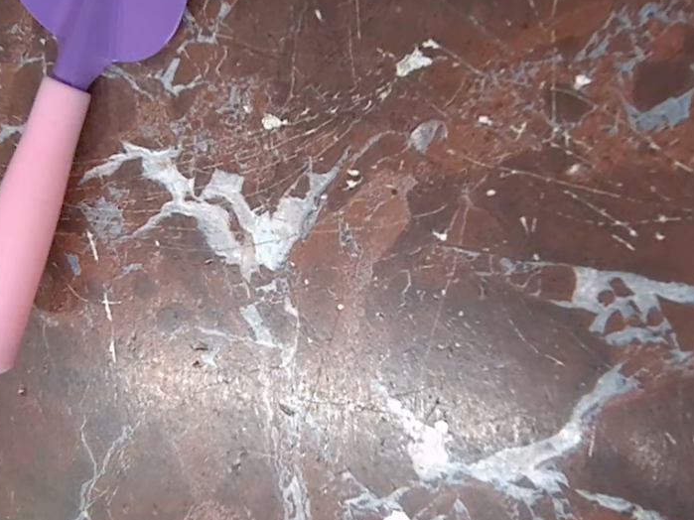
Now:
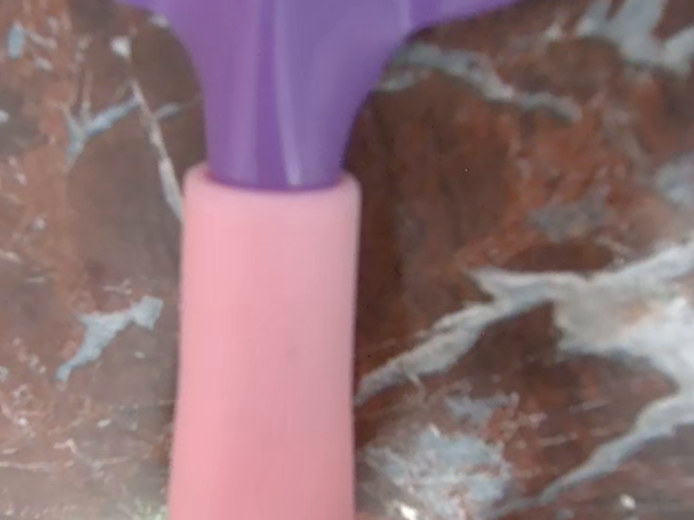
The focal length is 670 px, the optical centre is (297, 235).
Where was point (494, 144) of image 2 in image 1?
[132, 101]
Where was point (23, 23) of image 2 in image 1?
[17, 25]
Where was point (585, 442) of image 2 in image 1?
[146, 214]
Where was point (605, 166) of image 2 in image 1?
[158, 117]
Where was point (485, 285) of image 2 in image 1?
[125, 146]
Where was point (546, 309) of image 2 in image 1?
[140, 159]
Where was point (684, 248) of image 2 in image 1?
[175, 148]
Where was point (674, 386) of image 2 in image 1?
[171, 197]
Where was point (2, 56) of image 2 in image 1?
[8, 31]
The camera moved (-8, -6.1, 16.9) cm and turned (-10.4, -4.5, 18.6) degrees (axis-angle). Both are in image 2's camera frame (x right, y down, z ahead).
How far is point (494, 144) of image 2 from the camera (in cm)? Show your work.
In image 1: (132, 101)
Lens distortion: small, but non-square pixels can throw off triangulation
Depth ≈ 6.8 cm
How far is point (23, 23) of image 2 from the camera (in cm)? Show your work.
In image 1: (17, 25)
Lens distortion: small, but non-square pixels can throw off triangulation
Depth ≈ 7.2 cm
